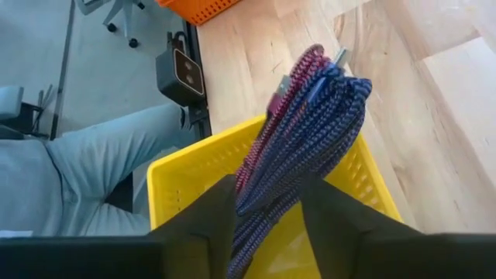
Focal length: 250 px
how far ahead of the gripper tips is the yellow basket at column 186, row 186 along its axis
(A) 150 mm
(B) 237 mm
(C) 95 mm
C
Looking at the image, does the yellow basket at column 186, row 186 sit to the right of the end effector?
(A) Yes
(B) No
B
